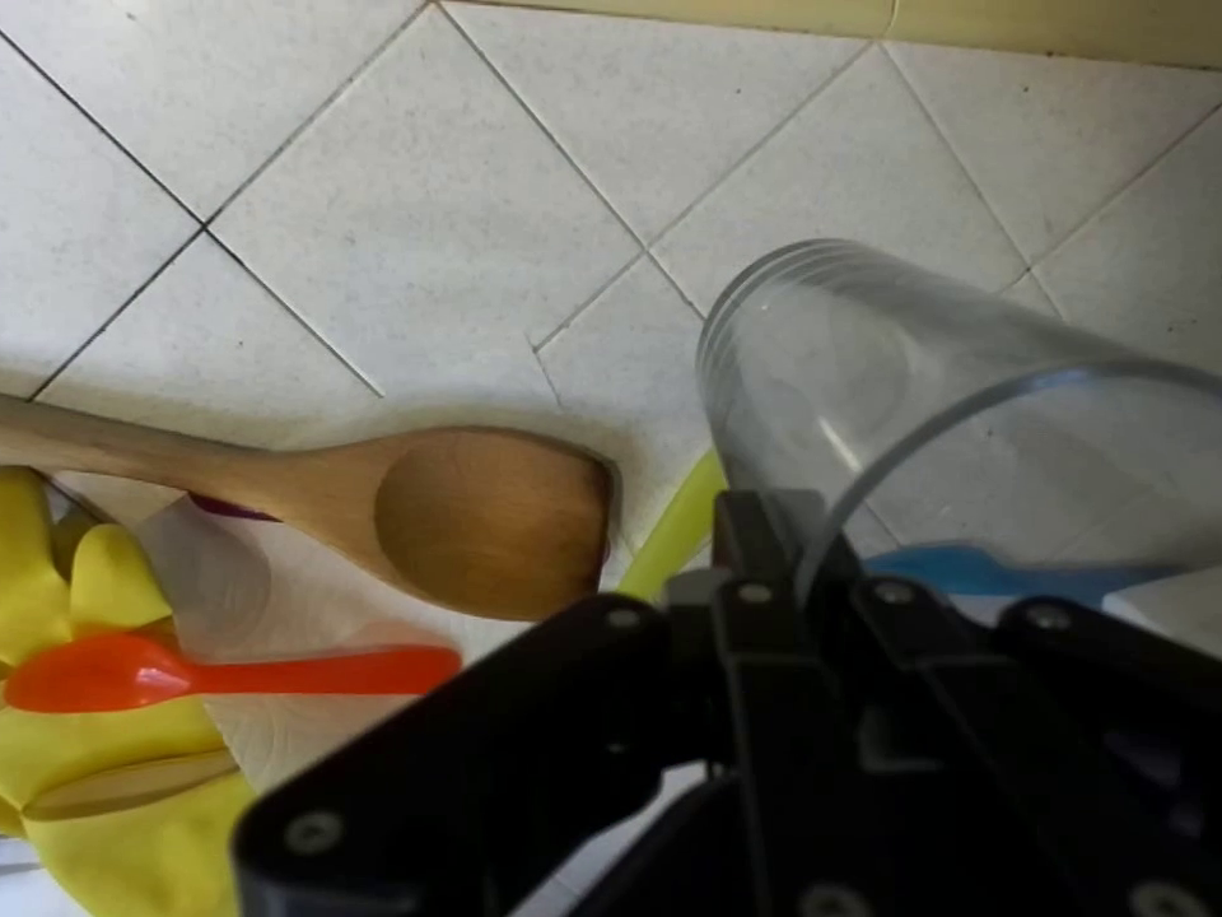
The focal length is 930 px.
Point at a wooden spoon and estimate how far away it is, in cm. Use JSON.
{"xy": [488, 521], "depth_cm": 34.6}
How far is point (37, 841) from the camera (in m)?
0.336
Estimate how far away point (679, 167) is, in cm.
33.3
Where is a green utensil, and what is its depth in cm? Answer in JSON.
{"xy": [679, 530], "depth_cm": 37.4}
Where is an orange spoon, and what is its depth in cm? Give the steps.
Location: (234, 676)
Edges: (9, 677), (458, 653)
Apparent size = sqrt((458 - 9)**2 + (677 - 653)**2) = 450 px
True size ~ 15.6 cm
Distance = focal length * true size / apparent size = 930 * 15.6 / 450 = 32.2 cm
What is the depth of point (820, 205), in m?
0.346
